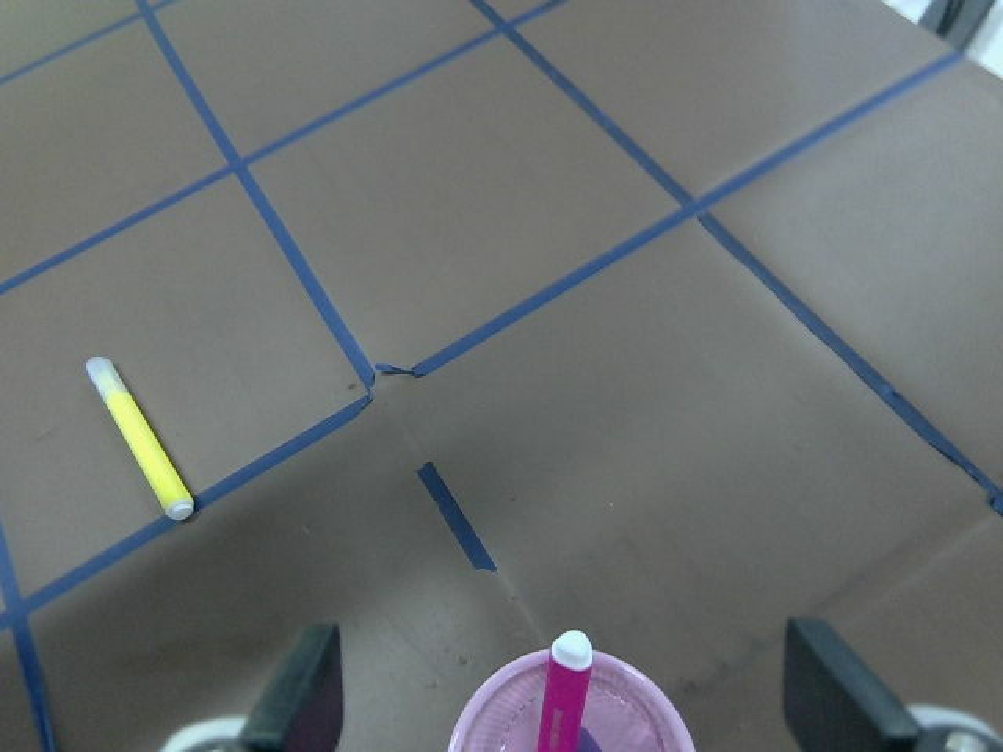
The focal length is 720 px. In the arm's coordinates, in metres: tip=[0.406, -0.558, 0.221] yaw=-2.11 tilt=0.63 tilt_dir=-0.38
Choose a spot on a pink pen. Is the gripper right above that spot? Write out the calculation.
Pink pen: pixel (569, 666)
Going straight down, the gripper lands at: (580, 701)
Error right in the image ≈ -0.003 m
Error up in the image ≈ 0.010 m
Image right, in the arm's axes = (cos(yaw), sin(yaw)) = (cos(-2.11), sin(-2.11)) = (-0.513, -0.858)
Image up, in the arm's axes = (-sin(yaw), cos(yaw)) = (0.858, -0.513)
Move = error right * image right + error up * image up = -0.003 * (-0.513, -0.858) + 0.010 * (0.858, -0.513) = (0.010, -0.003) m
Target = tip + move = (0.406, -0.558) + (0.010, -0.003) = (0.416, -0.561) m
Length of the move = sqrt(0.010^2 + (-0.003)^2) = 0.010 m
Lined up (within 0.02 m)? 0.010 < 0.02, so yes
